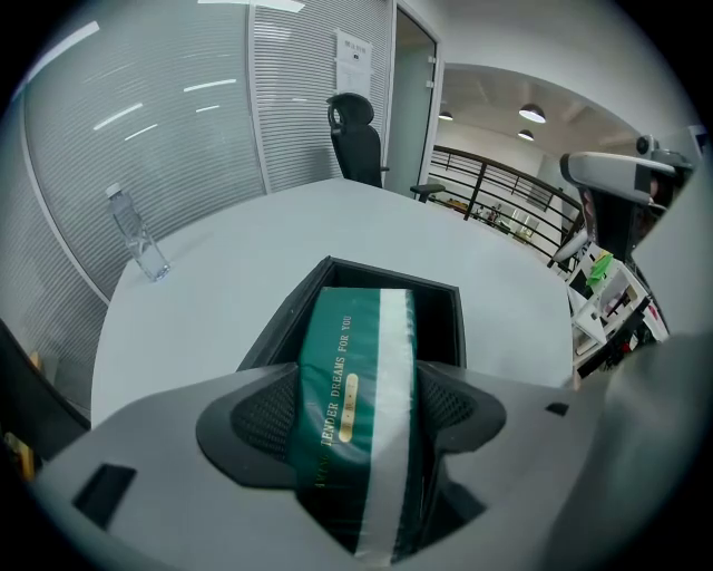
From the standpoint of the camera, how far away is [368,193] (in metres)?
0.59

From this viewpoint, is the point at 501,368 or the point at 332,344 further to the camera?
the point at 501,368

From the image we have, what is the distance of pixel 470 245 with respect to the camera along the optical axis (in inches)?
14.20

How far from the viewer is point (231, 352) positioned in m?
0.18

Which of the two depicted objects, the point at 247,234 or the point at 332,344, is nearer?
the point at 332,344

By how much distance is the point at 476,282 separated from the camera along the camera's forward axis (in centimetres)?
27.3

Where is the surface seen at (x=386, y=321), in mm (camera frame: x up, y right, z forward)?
(-23, 19, 99)

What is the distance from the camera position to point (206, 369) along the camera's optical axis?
0.516 feet

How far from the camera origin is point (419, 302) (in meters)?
0.15

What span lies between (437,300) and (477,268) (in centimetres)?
24.5

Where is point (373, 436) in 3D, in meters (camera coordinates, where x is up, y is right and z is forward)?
(-0.071, 0.009, 0.062)

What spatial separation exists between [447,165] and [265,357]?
3.03 metres

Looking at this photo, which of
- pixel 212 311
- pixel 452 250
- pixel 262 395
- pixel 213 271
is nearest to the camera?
pixel 262 395

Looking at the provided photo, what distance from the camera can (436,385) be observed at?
0.07 meters

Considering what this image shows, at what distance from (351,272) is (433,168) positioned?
2936mm

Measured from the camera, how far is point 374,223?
41.1cm

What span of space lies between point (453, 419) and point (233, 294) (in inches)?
12.19

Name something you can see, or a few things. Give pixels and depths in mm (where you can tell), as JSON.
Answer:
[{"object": "water bottle", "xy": [140, 239]}, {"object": "black open-topped holder", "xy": [333, 274]}, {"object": "green tissue pack", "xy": [354, 390], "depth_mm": 76}]
